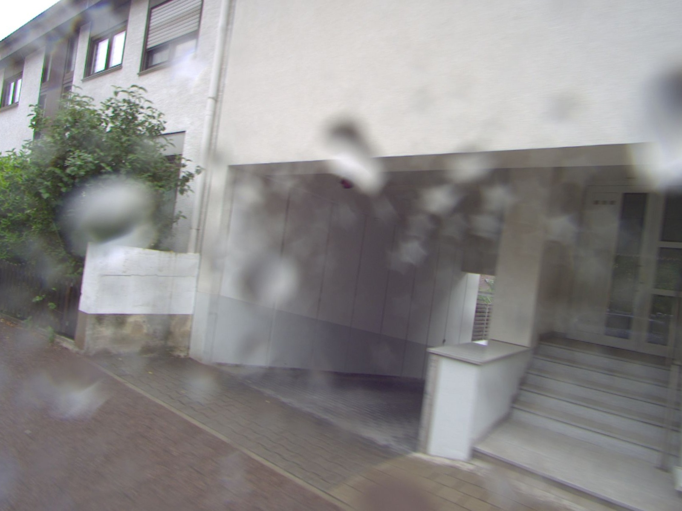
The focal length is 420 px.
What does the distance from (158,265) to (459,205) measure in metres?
7.00

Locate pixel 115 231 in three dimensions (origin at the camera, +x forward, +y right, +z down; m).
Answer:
(5.47, -2.97, -0.30)

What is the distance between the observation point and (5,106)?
42.5 ft

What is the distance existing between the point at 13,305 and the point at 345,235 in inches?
222

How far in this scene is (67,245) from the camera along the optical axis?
228 inches

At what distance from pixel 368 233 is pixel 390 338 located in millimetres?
2875

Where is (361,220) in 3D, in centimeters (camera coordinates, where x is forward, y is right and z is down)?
(899, 43, -71)

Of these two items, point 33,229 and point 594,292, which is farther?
point 594,292

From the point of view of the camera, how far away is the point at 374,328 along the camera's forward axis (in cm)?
985

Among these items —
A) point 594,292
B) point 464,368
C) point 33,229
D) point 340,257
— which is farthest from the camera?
point 464,368

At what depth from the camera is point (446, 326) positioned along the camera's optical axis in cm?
1339

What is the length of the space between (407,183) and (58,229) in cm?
604

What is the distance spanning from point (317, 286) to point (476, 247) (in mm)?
7714

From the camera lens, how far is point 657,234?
6191 millimetres

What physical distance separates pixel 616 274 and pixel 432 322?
21.2 feet

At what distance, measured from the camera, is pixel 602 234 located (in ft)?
21.5

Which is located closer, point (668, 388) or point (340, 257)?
point (668, 388)

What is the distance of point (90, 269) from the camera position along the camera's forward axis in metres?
5.04

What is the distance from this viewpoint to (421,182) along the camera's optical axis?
8.33m

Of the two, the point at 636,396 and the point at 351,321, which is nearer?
the point at 636,396

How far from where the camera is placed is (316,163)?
5183mm

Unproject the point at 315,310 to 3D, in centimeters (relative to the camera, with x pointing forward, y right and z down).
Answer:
(798, -50, 101)

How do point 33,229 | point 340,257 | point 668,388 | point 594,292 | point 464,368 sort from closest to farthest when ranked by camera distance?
point 668,388 < point 33,229 < point 594,292 < point 340,257 < point 464,368
